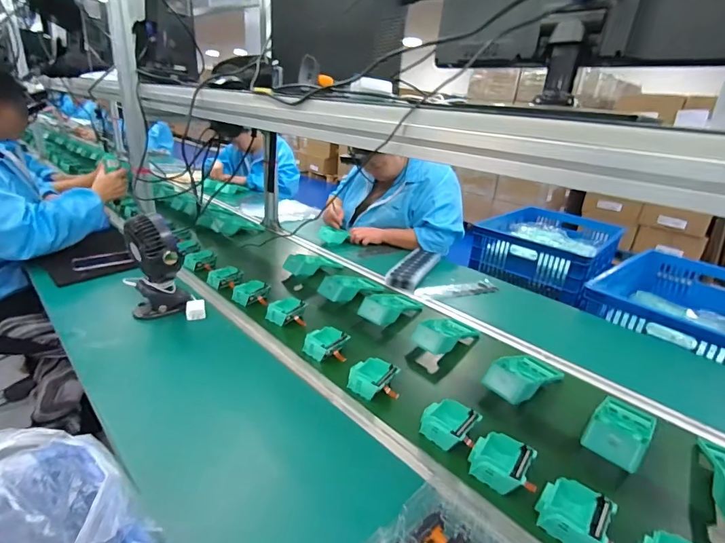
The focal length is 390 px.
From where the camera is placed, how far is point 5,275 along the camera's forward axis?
119.5cm

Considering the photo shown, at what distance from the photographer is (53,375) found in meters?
1.275

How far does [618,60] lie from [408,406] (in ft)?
1.977

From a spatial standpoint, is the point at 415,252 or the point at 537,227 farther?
the point at 537,227

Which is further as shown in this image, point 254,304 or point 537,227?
point 537,227

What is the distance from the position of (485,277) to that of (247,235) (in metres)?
0.942

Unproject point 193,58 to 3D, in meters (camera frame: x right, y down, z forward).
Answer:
(-0.715, -0.899, 1.657)

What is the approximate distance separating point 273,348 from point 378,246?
74.2cm

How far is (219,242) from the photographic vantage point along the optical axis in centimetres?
147.0

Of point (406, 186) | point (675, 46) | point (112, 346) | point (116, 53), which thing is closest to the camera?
point (675, 46)

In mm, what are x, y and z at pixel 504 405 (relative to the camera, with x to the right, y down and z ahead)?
(265, 251, 735)

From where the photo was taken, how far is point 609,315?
121.7 cm

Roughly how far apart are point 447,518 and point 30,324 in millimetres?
1405

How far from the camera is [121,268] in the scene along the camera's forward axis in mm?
1151

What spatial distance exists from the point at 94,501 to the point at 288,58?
1.036 m

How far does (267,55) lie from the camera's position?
3.519 feet

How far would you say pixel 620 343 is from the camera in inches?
47.51

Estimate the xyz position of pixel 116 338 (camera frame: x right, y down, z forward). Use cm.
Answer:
(-57.5, 15.6, 91.7)

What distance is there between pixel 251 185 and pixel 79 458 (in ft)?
6.275

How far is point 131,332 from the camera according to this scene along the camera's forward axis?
3.036 feet

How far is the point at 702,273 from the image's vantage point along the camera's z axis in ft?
5.438

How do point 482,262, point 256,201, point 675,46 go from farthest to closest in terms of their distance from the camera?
1. point 256,201
2. point 482,262
3. point 675,46

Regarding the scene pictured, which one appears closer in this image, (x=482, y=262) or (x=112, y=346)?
(x=112, y=346)
